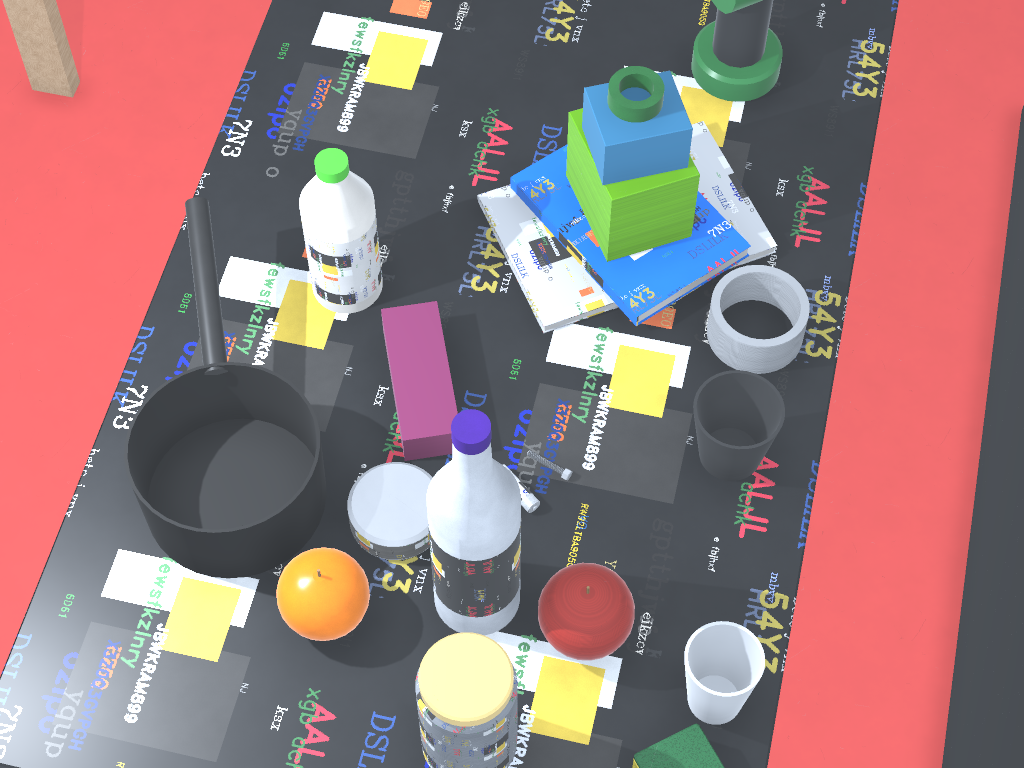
the roll of tape at (767, 291) real width (cm): 9
